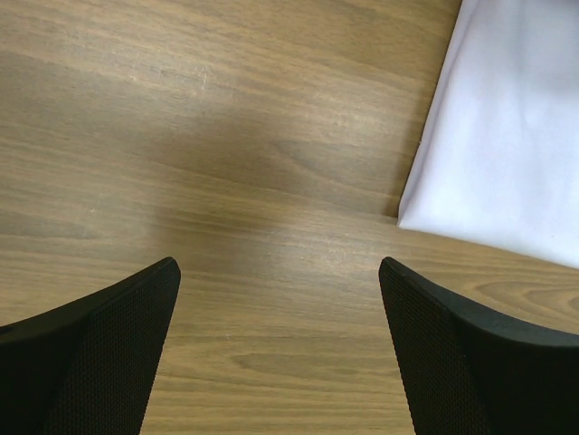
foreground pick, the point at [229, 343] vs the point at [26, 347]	the point at [26, 347]
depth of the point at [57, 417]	7.4 cm
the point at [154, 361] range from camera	12.3 cm
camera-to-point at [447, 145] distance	20.3 cm
